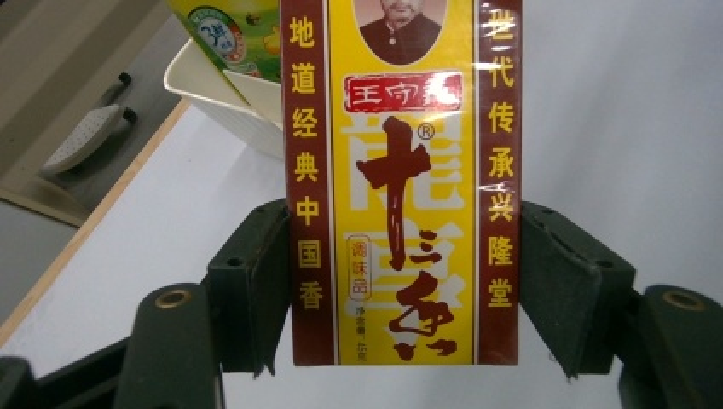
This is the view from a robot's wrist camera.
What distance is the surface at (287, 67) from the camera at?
8 cm.
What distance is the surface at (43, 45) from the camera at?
106 cm.
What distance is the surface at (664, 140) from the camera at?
21 cm.
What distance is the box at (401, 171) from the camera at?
8 cm.
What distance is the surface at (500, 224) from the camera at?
8 cm.
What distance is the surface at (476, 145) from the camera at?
8 cm.
